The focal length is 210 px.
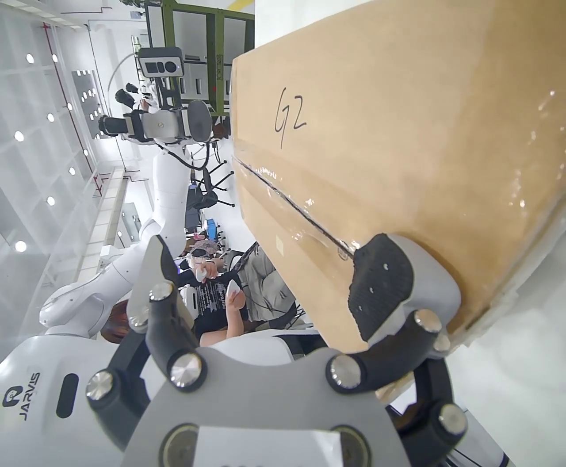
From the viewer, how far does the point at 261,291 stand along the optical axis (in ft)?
3.45

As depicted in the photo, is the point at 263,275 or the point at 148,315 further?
the point at 263,275

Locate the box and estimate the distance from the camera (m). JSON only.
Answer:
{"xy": [375, 132], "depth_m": 0.091}

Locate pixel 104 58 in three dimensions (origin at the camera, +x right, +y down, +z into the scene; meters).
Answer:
(-4.057, -3.942, 4.563)

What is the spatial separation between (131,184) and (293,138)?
690.7cm

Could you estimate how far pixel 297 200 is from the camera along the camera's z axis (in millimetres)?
168

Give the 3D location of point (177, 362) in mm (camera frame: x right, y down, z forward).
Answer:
(-27, 38, 57)

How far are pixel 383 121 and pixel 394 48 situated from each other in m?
0.03

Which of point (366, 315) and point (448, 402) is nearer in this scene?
point (448, 402)

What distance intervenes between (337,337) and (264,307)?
3.039 ft

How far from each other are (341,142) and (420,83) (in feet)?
0.15

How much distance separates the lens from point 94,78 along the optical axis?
4.83m

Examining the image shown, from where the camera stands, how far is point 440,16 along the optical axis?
0.06 metres

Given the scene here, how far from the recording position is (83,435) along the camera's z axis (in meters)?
0.28

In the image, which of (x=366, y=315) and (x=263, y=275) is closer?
(x=366, y=315)

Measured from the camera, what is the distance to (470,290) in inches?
2.75

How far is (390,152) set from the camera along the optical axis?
0.285ft

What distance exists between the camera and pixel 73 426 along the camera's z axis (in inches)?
11.13
